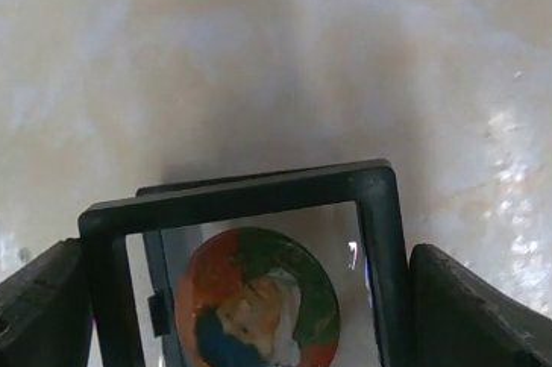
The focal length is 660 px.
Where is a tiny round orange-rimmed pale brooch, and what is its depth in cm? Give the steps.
Location: (258, 314)
Opposite edges: (175, 315), (338, 315)
Size in pixels = 338 - 175 = 163 px
Physical size ≈ 3.6 cm
Depth = focal length · physical size / size in pixels = 660 · 3.6 / 163 = 14.6 cm
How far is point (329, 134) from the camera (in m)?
0.180
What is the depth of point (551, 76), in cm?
17.1
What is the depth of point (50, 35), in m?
0.187
